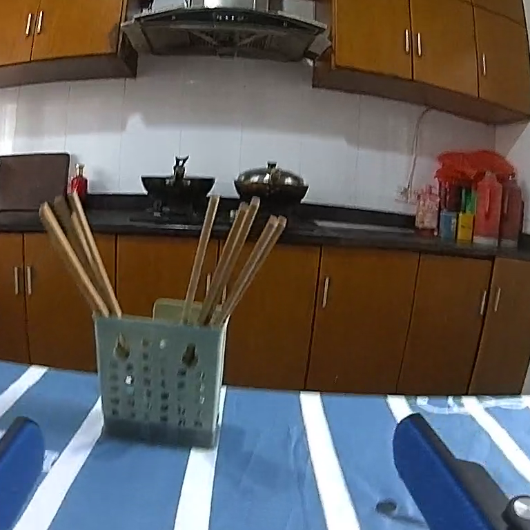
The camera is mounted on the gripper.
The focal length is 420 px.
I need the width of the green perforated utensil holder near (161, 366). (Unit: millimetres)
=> 128 mm.
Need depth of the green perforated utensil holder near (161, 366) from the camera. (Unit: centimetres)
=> 41.7 cm.
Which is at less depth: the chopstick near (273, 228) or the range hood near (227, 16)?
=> The chopstick.
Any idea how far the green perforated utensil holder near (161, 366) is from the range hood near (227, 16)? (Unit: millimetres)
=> 1570 mm.
